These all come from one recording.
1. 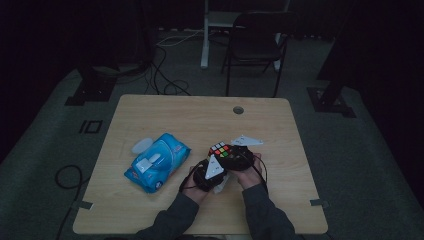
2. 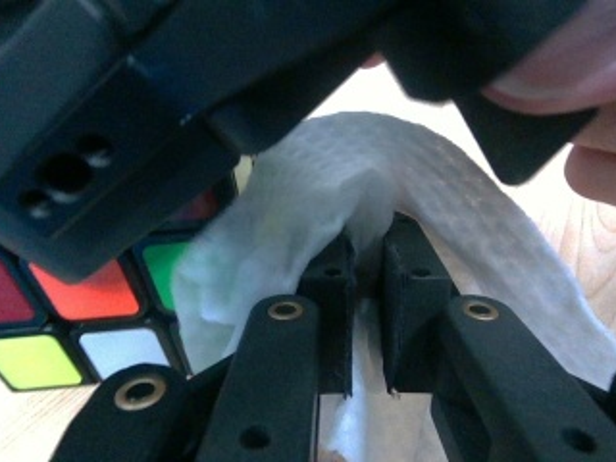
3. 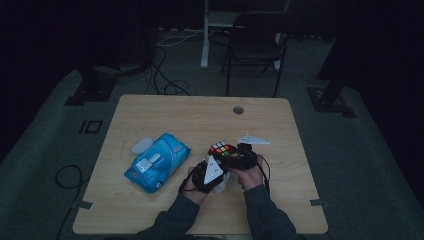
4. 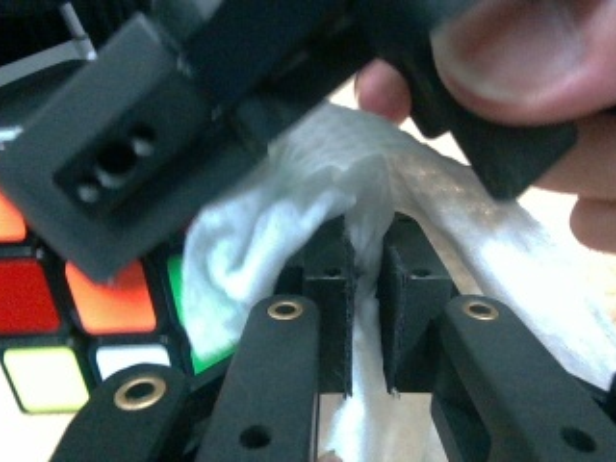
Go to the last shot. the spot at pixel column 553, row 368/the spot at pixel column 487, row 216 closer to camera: The spot at pixel column 553, row 368.
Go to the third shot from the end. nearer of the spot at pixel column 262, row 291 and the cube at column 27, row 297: The cube at column 27, row 297.
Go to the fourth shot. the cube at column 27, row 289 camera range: 6 cm.
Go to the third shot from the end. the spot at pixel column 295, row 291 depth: 9 cm.
